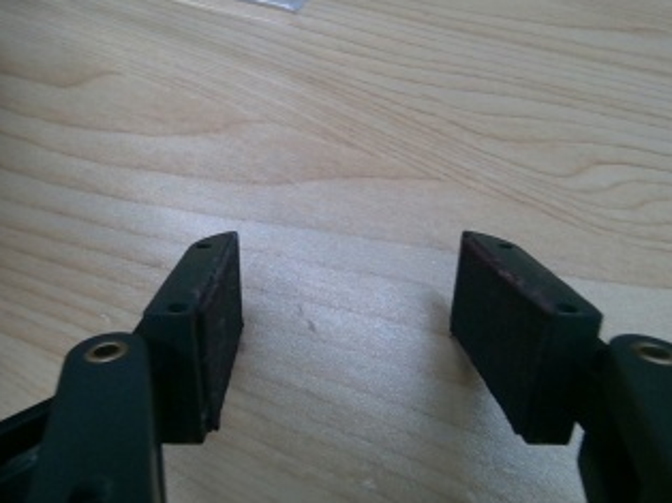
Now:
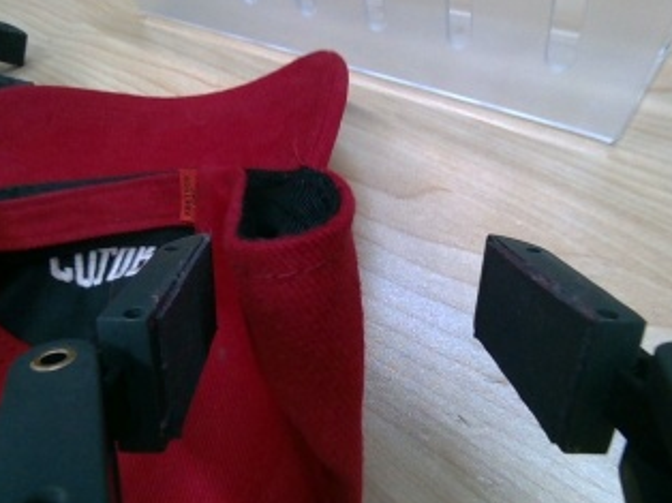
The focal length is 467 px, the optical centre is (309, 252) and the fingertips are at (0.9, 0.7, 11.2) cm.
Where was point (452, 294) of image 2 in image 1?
[109, 181]
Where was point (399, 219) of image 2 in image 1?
[58, 110]
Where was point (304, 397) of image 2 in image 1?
out of view
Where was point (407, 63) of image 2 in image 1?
out of view
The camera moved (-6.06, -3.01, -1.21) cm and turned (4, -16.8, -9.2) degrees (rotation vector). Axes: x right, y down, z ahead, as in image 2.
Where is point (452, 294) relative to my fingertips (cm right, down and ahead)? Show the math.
In image 1: (109, 181)
Lens distortion: small
With the camera's turn undone = (109, 181) rotated by (-4, 16.8, 9.2) degrees = (267, 200)
Disparity in x = 267 − 452 = -185 px
Pixels from centre = 267 − 309 = -42 px
Depth = (focal length × move right − pixels from centre × move ahead) ÷ disparity = (467 × (-6.06) − (-42) × (-1.21)) ÷ (-185) = (-2830.02 − 50.82) ÷ (-185) = -2880.84 ÷ (-185) = 15.6 cm
Right of the camera = (x − centre x) × depth ÷ focal length = (452 − 309) × 15.6 ÷ 467 = 4.8 cm
Down from the camera = (y − centre y) × depth ÷ focal length = (294 − 252) × 15.6 ÷ 467 = 1.4 cm
From the fingertips = (right, down, depth) − fingertips = (4.8, 1.4, 15.6) − (0.9, 0.7, 11.2) = (3.9, 0.7, 4.4) cm
Is that point where the fingertips would close? no
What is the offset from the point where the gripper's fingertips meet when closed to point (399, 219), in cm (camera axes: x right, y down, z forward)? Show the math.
In image 1: (58, 110)
Lens distortion: small
With the camera's turn undone = (58, 110) rotated by (-4, 16.8, 9.2) degrees = (237, 133)
Disparity in x = 237 − 399 = -162 px
Pixels from centre = 237 − 309 = -72 px
Depth = (focal length × move right − pixels from centre × move ahead) ÷ disparity = (467 × (-6.06) − (-72) × (-1.21)) ÷ (-162) = (-2830.02 − 87.12) ÷ (-162) = -2917.14 ÷ (-162) = 18.0 cm
Right of the camera = (x − centre x) × depth ÷ focal length = (399 − 309) × 18.0 ÷ 467 = 3.5 cm
Down from the camera = (y − centre y) × depth ÷ focal length = (219 − 252) × 18.0 ÷ 467 = -1.3 cm
From the fingertips = (right, down, depth) − fingertips = (3.5, -1.3, 18.0) − (0.9, 0.7, 11.2) = (2.6, -2.0, 6.8) cm
Is that point where the fingertips would close? no
